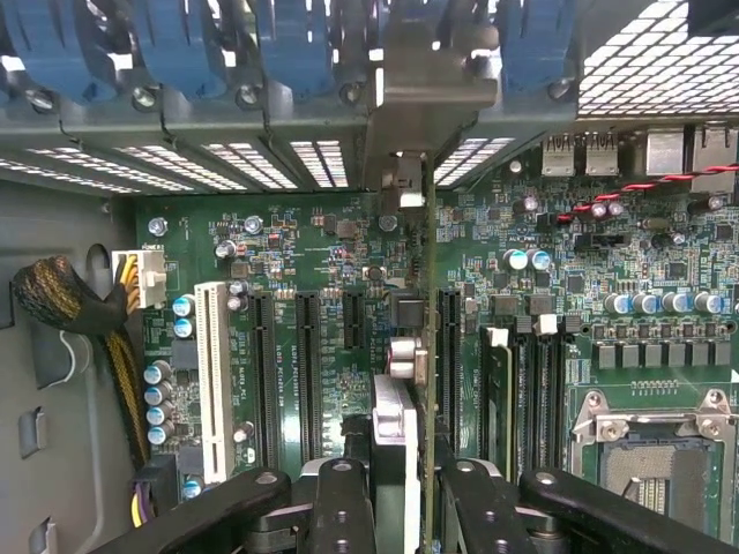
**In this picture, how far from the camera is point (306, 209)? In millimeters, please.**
199mm

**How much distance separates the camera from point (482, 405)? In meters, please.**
0.204m

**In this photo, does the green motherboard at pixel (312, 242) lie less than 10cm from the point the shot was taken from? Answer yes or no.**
No

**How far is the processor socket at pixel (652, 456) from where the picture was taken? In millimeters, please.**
206mm

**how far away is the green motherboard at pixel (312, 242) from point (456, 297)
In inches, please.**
2.6in

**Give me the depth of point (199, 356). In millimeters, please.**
190mm

